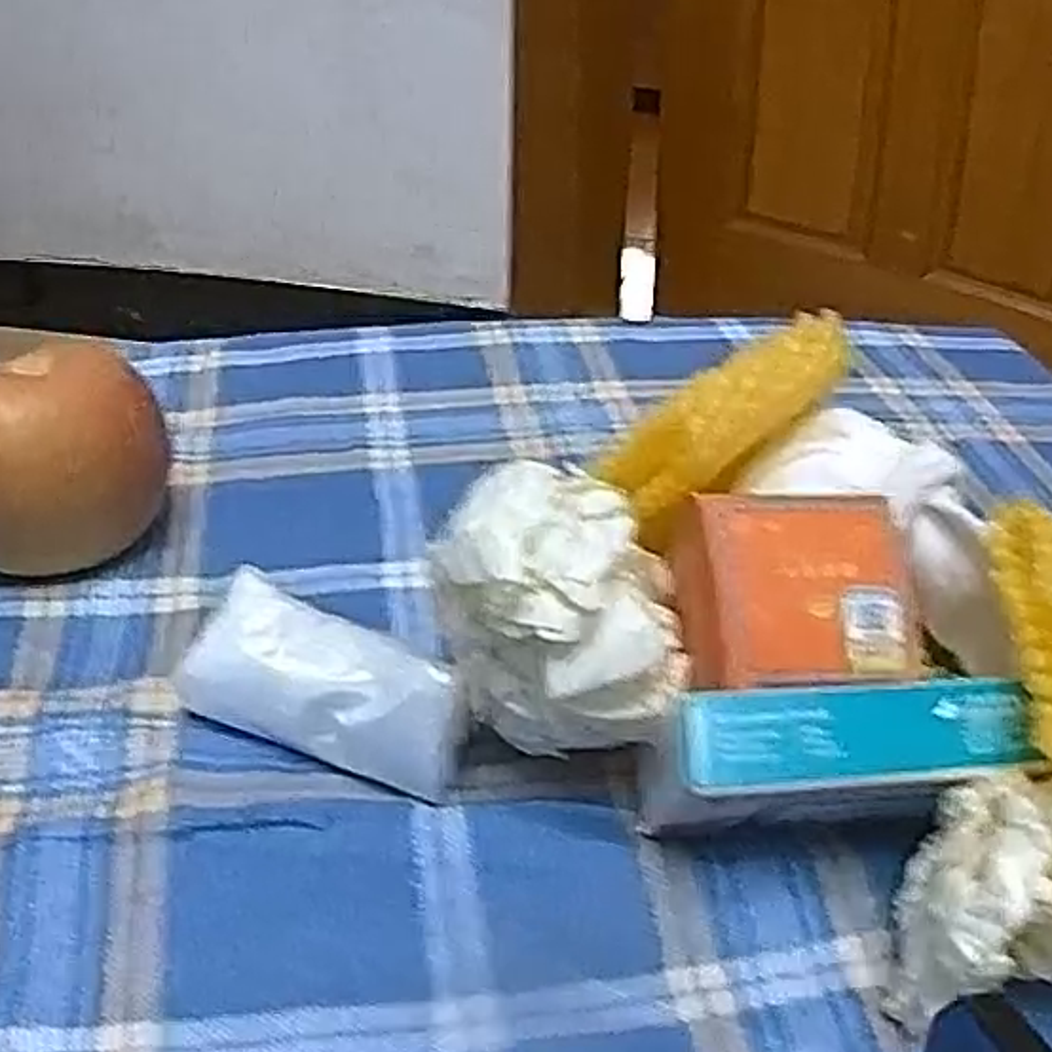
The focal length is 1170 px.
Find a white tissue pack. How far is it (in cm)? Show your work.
Pixel: (325, 688)
Edge pixels: (302, 754), (364, 627)
Apparent span = sqrt((364 - 302)^2 + (754 - 627)^2) = 141 px
Physical span ≈ 3.2 cm
Depth = focal length * physical span / apparent span = 1170 * 3.2 / 141 = 26.6 cm
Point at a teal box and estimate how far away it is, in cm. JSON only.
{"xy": [836, 735], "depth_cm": 21.4}
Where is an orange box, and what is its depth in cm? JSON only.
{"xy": [809, 593], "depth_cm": 22.8}
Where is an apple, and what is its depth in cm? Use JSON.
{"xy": [48, 452], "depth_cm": 29.9}
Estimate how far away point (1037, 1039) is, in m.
0.092
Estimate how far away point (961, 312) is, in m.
1.516
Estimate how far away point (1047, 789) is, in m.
0.193
